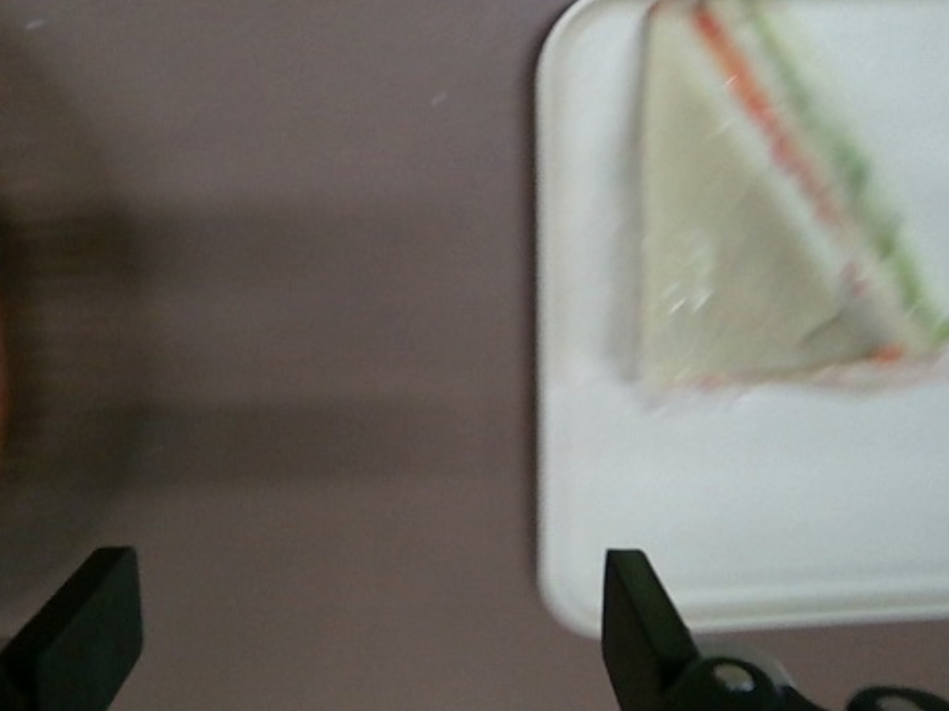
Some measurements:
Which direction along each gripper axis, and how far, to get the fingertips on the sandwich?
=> 15cm to the right, 6cm up and 16cm forward, relative to the hand.
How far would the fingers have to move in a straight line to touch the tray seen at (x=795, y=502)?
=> Looks like 24cm.
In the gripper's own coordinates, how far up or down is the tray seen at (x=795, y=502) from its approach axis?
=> In the tool frame, the vertical correction needed to align with the tray seen at (x=795, y=502) is 6cm down.
